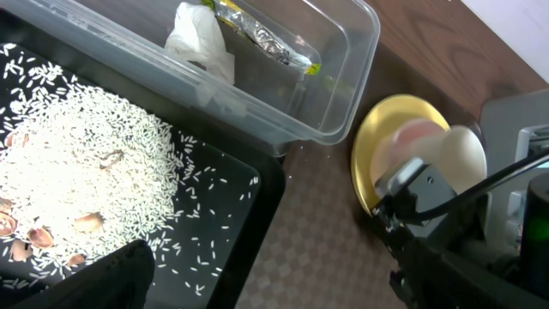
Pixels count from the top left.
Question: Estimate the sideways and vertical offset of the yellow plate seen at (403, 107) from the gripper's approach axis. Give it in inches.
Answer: 6.5 inches to the right / 1.2 inches down

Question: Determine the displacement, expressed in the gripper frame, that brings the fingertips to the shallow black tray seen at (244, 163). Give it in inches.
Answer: 1.3 inches to the left / 2.4 inches down / 7.2 inches forward

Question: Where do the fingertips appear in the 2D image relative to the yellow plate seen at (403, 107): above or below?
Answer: Below

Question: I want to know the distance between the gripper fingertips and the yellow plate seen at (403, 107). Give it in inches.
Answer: 12.9 inches

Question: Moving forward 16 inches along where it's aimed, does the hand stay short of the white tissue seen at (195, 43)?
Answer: No

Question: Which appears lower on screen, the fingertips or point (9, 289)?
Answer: Point (9, 289)

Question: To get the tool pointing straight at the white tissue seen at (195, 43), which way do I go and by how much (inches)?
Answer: 2.9 inches to the left / 2.1 inches up

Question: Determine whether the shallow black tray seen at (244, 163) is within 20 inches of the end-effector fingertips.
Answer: Yes

